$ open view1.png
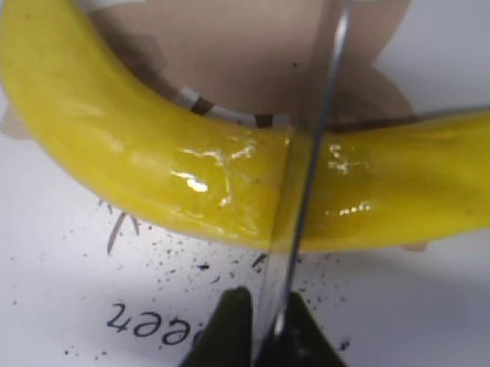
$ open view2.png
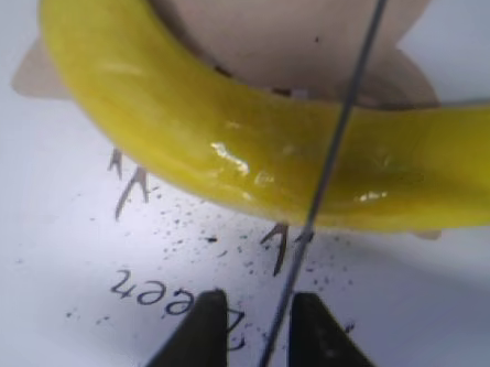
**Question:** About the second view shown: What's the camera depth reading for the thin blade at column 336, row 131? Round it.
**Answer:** around 14 cm

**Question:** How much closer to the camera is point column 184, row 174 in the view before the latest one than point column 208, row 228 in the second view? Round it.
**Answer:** 5 cm

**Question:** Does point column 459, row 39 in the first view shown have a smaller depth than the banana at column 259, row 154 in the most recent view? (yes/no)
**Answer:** no

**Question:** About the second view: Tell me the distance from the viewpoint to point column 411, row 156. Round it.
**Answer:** around 14 cm

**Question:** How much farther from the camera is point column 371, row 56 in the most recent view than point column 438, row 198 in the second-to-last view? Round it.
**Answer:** 4 cm

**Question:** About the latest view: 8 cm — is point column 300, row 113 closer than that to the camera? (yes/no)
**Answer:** no

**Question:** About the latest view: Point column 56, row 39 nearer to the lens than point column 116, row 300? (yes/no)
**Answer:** yes

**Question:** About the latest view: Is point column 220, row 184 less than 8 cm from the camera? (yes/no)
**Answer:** no

